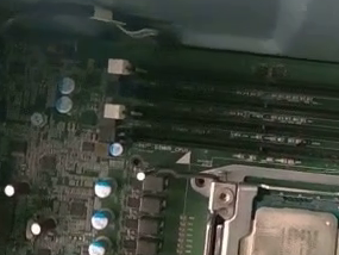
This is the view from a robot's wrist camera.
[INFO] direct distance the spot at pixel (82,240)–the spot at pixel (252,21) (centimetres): 14
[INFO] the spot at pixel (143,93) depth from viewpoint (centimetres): 23
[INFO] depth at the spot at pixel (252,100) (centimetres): 22
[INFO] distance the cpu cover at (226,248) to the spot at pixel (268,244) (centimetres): 2
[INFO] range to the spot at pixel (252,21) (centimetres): 17
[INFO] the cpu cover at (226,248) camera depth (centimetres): 22
